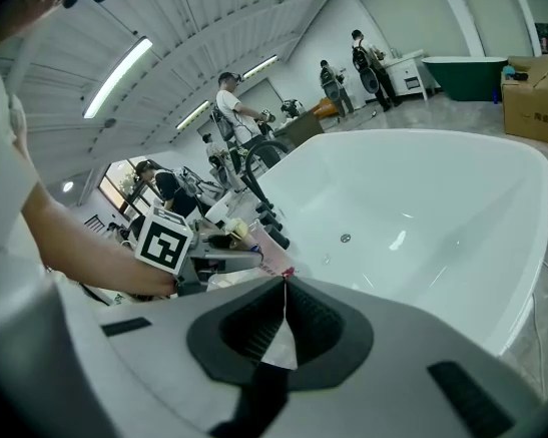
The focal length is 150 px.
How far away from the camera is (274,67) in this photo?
382.3 centimetres

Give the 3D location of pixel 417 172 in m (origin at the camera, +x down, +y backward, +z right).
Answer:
(-0.193, -0.481, 0.632)

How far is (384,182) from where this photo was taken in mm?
717

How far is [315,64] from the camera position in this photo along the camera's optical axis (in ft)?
9.947

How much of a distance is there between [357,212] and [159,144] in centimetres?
586.2

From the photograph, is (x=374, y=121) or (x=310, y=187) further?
(x=374, y=121)

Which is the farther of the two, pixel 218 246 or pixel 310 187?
pixel 310 187

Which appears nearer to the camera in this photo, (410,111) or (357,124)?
(410,111)

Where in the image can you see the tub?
(531, 213)

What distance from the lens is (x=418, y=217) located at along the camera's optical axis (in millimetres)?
585

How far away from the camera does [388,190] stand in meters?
0.714

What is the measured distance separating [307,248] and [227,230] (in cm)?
87.6

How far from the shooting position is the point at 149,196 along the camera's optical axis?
4.125 metres

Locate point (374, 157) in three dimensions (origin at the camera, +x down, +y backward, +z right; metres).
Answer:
(-0.335, -0.691, 0.555)

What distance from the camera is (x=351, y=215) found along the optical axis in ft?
3.163

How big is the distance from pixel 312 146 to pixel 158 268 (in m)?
1.341

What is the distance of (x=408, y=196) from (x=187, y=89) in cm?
461.2

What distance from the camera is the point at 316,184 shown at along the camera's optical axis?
1.306m
